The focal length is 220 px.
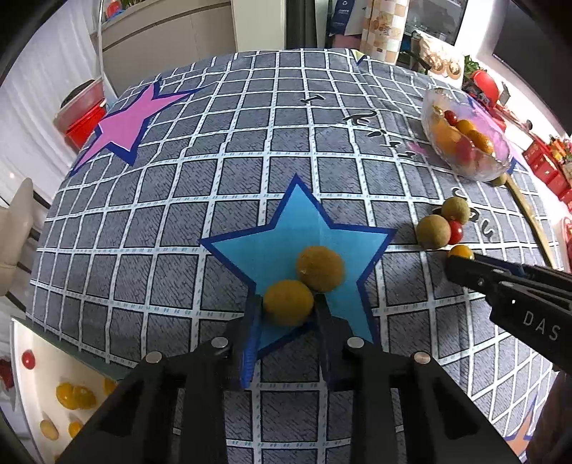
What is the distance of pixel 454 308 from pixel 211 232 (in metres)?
0.185

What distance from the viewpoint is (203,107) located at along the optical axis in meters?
0.213

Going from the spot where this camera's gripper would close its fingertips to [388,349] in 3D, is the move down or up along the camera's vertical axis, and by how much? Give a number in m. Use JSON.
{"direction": "down", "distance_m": 0.030}

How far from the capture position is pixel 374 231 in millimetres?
147

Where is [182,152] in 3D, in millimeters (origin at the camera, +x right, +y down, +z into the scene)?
(-100, -87, 179)

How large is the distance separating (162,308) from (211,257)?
0.050m

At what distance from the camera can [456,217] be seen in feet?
0.445

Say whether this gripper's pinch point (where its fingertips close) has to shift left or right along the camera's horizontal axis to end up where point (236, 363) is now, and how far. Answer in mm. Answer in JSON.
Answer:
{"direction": "left", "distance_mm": 18}

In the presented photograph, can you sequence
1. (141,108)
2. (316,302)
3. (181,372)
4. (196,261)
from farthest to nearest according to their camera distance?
(141,108), (196,261), (316,302), (181,372)

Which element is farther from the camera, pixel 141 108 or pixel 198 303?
pixel 141 108

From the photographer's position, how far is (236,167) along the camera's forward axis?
0.557ft

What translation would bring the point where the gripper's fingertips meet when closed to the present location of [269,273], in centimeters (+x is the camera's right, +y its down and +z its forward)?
(-1.2, -1.7, 0.5)

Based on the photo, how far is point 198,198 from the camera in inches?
6.23

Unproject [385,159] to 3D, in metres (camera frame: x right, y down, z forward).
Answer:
(0.087, -0.076, 0.174)

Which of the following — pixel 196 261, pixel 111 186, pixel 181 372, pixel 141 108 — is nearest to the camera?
pixel 181 372

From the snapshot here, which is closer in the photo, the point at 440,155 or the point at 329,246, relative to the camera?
the point at 329,246

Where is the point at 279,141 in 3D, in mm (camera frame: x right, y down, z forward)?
(-8, -91, 181)

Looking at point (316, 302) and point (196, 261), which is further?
point (196, 261)

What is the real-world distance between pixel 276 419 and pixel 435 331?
0.116m

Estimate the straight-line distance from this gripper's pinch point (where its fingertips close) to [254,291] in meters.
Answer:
0.021

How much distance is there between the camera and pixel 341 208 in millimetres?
154

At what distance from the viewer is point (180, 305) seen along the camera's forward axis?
0.126 meters

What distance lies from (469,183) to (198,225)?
265mm

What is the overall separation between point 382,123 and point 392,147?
0.119 ft

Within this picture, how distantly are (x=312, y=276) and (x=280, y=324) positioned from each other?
3.1cm

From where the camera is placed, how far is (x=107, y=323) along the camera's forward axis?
0.117 metres

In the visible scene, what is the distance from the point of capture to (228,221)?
15.0cm
